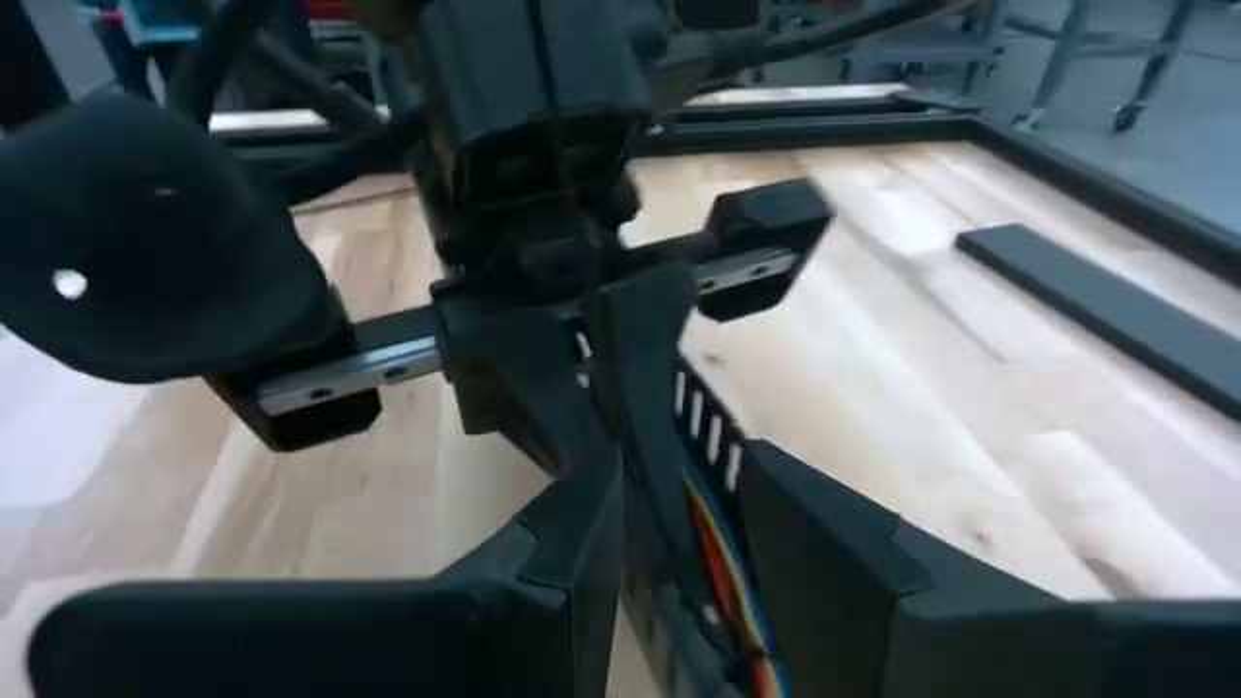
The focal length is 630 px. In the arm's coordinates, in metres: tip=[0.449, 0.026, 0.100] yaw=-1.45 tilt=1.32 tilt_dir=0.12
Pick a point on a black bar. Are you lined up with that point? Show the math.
Black bar: at (1187, 349)
Where the gripper would land if lowered vertically: (669, 675)
Gap right in the picture ≈ 0.261 m
Gap up in the picture ≈ 0.169 m
Picture right, in the arm's axes = (cos(yaw), sin(yaw)) = (cos(-1.45), sin(-1.45)) = (0.121, -0.993)
Picture up, in the arm's axes = (-sin(yaw), cos(yaw)) = (0.993, 0.121)
Move = gap right × picture right + gap up × picture up = 0.261 × (0.121, -0.993) + 0.169 × (0.993, 0.121) = (0.199, -0.239) m
New position = tip + move = (0.449, 0.026) + (0.199, -0.239) = (0.648, -0.213) m
Distance to move = √(0.199² + (-0.239)²) = 0.311 m
Lined up (within 0.02 m)? 0.311 ≥ 0.02, so no
